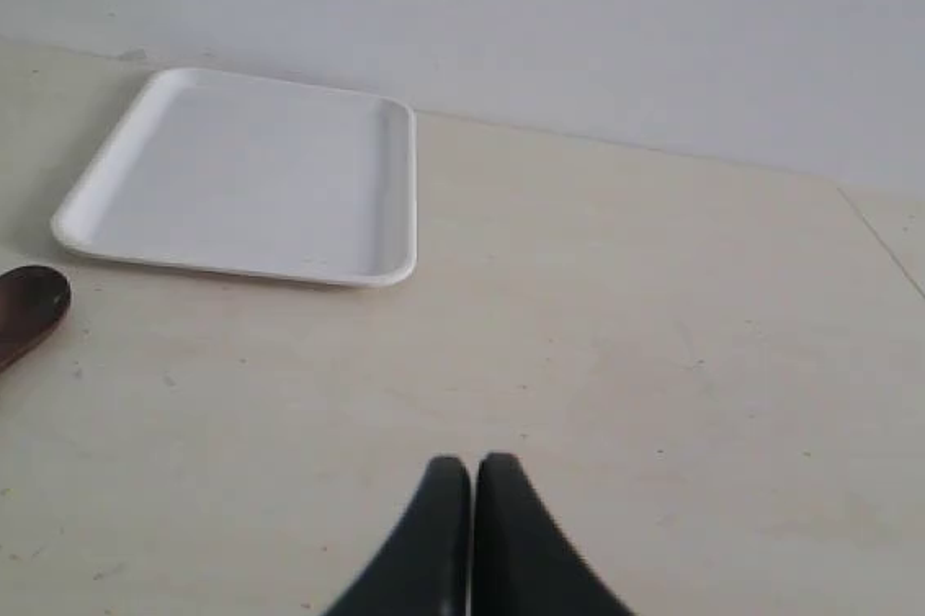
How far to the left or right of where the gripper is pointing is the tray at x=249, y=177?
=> 6 inches left
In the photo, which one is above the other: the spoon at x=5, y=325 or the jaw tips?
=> the spoon at x=5, y=325
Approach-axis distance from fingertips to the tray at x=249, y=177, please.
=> 17 inches
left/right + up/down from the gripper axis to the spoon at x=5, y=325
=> 8 inches left, then 3 inches down
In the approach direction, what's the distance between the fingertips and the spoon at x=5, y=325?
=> 9 inches
